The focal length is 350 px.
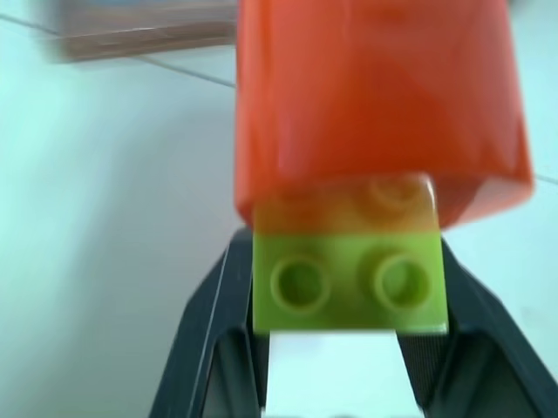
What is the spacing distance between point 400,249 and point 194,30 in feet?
0.58

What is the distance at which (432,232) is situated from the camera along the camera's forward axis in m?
0.06

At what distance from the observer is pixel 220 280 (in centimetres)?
6.8

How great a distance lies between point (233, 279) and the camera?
68 mm

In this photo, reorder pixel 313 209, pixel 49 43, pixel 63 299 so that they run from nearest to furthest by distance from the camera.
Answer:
pixel 313 209 → pixel 63 299 → pixel 49 43

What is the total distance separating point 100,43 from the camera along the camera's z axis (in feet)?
0.57

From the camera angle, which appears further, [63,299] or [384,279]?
[63,299]

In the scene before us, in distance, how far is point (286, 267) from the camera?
6.1 centimetres

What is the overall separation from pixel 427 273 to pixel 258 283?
0.03m

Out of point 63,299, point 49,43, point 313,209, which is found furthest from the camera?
point 49,43

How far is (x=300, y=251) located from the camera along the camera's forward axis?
6.1 centimetres

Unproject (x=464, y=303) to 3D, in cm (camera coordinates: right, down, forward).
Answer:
(3.5, 1.8, 6.3)

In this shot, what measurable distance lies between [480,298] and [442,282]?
0.01 m

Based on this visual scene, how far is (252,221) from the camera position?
0.06 m

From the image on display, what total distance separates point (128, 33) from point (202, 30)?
0.127 ft

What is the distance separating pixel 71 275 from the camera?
129 millimetres

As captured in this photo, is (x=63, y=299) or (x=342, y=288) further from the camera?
(x=63, y=299)

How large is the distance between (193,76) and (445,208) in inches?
6.16

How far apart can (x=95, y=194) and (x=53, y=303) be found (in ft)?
0.15

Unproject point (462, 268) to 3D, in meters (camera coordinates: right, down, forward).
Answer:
(0.039, 0.012, 0.070)

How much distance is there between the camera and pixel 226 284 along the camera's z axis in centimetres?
6.7

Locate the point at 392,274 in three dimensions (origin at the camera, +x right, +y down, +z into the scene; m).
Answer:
(0.021, 0.012, 0.061)

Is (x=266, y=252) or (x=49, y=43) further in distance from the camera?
(x=49, y=43)
